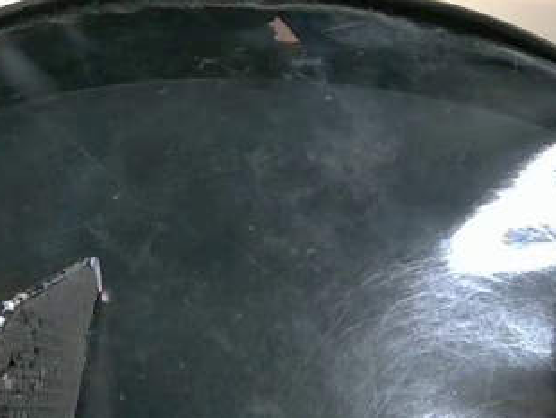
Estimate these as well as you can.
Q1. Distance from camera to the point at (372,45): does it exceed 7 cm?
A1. Yes.

